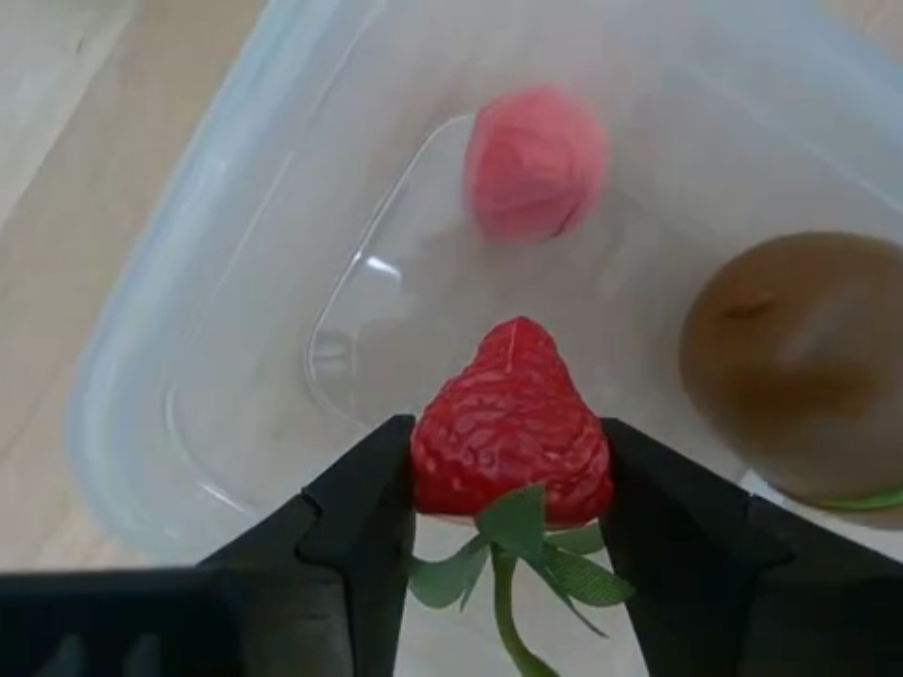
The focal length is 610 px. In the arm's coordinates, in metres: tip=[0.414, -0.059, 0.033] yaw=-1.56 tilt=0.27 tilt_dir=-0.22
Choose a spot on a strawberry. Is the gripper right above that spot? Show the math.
Strawberry: at (512, 446)
Spot straight below the gripper: (512, 451)
Error right in the image ≈ -0.003 m
Error up in the image ≈ 0.006 m
Image right, in the arm's axes = (cos(yaw), sin(yaw)) = (cos(-1.56), sin(-1.56)) = (0.011, -1.000)
Image up, in the arm's axes = (-sin(yaw), cos(yaw)) = (1.000, 0.011)
Move = error right × image right + error up × image up = -0.003 × (0.011, -1.000) + 0.006 × (1.000, 0.011) = (0.006, 0.003) m
New position = tip + move = (0.414, -0.059) + (0.006, 0.003) = (0.420, -0.056) m
Length of the move = √(0.006² + 0.003²) = 0.007 m
Lined up (within 0.02 m)? 0.007 < 0.02, so yes
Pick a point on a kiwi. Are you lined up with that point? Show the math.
Kiwi: at (838, 367)
Spot straight below the gripper: (512, 451)
Error right in the image ≈ 0.052 m
Error up in the image ≈ 0.015 m
Image right, in the arm's axes = (cos(yaw), sin(yaw)) = (cos(-1.56), sin(-1.56)) = (0.011, -1.000)
Image up, in the arm's axes = (-sin(yaw), cos(yaw)) = (1.000, 0.011)
Move = error right × image right + error up × image up = 0.052 × (0.011, -1.000) + 0.015 × (1.000, 0.011) = (0.016, -0.052) m
New position = tip + move = (0.414, -0.059) + (0.016, -0.052) = (0.430, -0.111) m
Length of the move = √(0.016² + (-0.052)²) = 0.054 m
Lined up (within 0.02 m)? 0.054 ≥ 0.02, so no
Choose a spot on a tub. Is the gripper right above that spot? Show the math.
Tub: at (189, 322)
Spot straight below the gripper: (512, 451)
Error right in the image ≈ -0.071 m
Error up in the image ≈ 0.022 m
Image right, in the arm's axes = (cos(yaw), sin(yaw)) = (cos(-1.56), sin(-1.56)) = (0.011, -1.000)
Image up, in the arm's axes = (-sin(yaw), cos(yaw)) = (1.000, 0.011)
Move = error right × image right + error up × image up = -0.071 × (0.011, -1.000) + 0.022 × (1.000, 0.011) = (0.021, 0.071) m
New position = tip + move = (0.414, -0.059) + (0.021, 0.071) = (0.435, 0.012) m
Length of the move = √(0.021² + 0.071²) = 0.074 m
Lined up (within 0.02 m)? 0.074 ≥ 0.02, so no
